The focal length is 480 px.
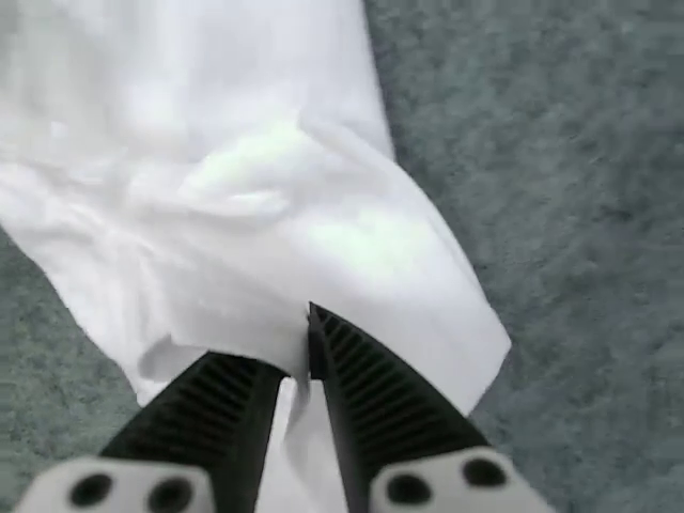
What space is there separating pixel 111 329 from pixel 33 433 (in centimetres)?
6.2

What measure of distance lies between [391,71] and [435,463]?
97 millimetres

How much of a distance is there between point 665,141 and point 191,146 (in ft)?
0.440

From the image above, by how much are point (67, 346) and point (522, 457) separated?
0.540 feet

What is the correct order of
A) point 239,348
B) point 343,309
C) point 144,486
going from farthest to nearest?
point 343,309 → point 239,348 → point 144,486

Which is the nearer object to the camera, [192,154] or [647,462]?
[192,154]

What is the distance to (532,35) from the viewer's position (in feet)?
0.421

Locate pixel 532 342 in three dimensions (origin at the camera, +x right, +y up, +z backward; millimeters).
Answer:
(66, -32, -164)

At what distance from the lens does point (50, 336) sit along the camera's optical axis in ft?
0.510

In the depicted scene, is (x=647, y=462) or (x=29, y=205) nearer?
(x=29, y=205)

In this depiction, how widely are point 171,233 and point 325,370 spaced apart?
6.0 cm

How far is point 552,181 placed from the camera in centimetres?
14.4

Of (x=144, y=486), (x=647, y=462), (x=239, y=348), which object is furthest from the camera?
(x=647, y=462)

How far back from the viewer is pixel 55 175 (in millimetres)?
130

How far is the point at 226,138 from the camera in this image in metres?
0.130

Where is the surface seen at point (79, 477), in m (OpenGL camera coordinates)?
(-0.038, -0.034, -0.073)

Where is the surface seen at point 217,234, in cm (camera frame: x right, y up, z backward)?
(-3.3, 0.4, -13.6)

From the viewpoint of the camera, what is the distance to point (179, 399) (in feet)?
0.308

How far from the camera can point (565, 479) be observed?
18.8 cm

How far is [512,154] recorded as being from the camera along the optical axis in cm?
14.0

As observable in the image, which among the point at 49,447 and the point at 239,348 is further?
the point at 49,447

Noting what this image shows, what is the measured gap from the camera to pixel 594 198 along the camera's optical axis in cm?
14.6

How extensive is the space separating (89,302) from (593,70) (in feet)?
0.514
